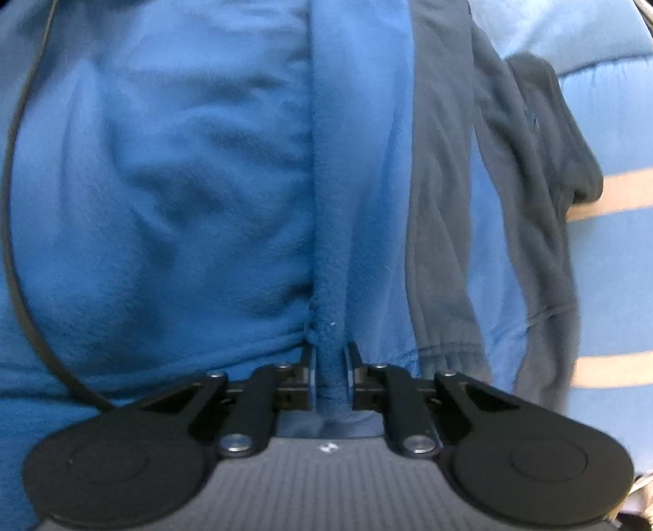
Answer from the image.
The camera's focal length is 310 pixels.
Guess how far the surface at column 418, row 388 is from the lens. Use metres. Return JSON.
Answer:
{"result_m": 0.084}
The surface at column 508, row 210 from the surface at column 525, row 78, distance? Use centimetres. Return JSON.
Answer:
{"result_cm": 16.9}
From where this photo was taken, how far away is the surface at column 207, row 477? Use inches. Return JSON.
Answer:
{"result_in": 1.7}
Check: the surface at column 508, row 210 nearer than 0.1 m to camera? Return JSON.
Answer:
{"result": false}
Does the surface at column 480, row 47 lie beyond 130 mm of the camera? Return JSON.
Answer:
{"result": true}
